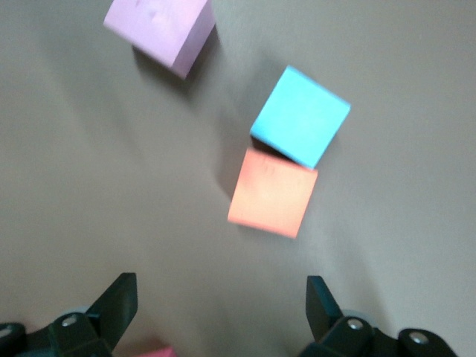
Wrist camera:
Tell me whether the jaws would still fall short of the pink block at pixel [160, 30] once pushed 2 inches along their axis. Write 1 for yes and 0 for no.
1
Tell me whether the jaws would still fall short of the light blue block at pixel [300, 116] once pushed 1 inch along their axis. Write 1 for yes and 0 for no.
1
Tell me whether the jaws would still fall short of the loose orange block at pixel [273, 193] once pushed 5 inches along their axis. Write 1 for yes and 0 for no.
0
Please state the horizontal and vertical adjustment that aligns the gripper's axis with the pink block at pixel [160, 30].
In the end effector's frame, pointing the fingers straight at the pink block at pixel [160, 30] calls for a shift of 2.0 inches left and 6.8 inches up.
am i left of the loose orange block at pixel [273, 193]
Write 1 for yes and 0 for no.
1
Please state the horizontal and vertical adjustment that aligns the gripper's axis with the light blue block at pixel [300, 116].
The sideways and vertical offset from the gripper's axis to the light blue block at pixel [300, 116] is 2.3 inches right and 4.3 inches up.
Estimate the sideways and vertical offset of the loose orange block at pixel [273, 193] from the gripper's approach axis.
The alignment correction needed for the loose orange block at pixel [273, 193] in the gripper's own frame is 1.5 inches right and 1.8 inches up.
